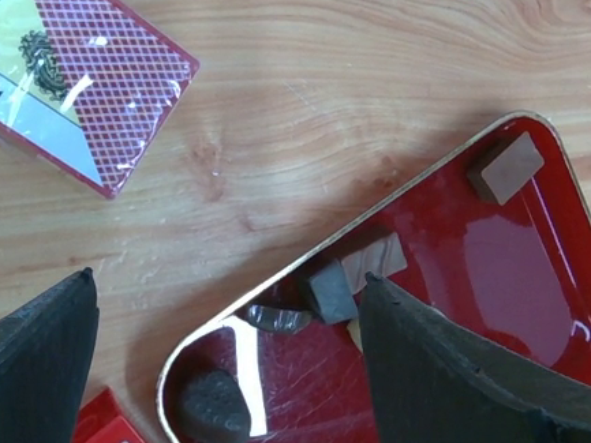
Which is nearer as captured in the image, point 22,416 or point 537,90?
point 22,416

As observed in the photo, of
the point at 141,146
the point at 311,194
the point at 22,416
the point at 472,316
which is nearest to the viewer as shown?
the point at 22,416

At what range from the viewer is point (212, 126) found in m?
0.253

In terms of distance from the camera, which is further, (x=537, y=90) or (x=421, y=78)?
(x=537, y=90)

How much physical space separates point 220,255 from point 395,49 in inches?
5.18

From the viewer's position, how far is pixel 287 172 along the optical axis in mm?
270

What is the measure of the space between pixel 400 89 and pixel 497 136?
58mm

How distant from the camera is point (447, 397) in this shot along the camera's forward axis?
9.5 centimetres

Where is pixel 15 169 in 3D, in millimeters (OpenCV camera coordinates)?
(-109, -20, 218)

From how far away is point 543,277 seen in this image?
0.339 m

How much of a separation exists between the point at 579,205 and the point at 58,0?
0.271m

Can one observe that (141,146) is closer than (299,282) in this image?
Yes

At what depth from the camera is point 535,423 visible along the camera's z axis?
0.069m

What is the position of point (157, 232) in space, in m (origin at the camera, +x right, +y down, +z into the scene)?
(-0.059, 0.005, 0.245)

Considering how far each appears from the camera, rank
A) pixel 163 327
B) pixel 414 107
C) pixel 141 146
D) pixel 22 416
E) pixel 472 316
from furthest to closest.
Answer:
pixel 472 316 → pixel 414 107 → pixel 163 327 → pixel 141 146 → pixel 22 416

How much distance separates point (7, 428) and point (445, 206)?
0.253 m

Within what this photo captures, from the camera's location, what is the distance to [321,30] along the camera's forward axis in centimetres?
27.3

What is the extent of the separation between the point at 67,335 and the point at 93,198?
0.125m

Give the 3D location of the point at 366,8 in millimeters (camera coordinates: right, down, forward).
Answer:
(33, -101, 283)

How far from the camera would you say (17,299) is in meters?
0.222

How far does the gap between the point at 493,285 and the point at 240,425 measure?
16.1 cm

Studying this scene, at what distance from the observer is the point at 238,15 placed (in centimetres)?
25.5

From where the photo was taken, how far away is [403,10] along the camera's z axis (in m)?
0.292
